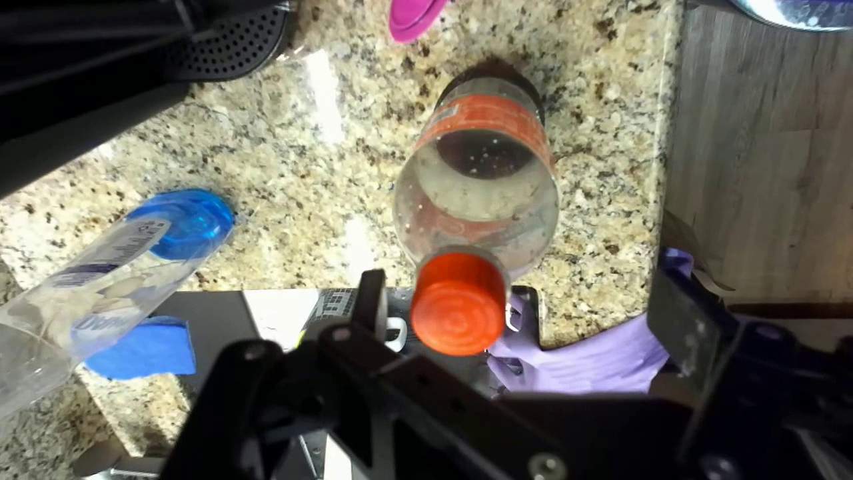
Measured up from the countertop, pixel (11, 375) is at 7.5 inches.
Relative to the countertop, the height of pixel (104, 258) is 4.0 inches.
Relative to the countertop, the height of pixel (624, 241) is 0.0 inches.
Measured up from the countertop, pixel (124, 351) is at 0.8 inches.
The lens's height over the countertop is 13.3 inches.
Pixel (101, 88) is 3.4 inches above the countertop.
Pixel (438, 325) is 8.7 inches above the countertop.
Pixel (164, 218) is 1.9 inches above the countertop.
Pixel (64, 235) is 0.0 inches above the countertop.
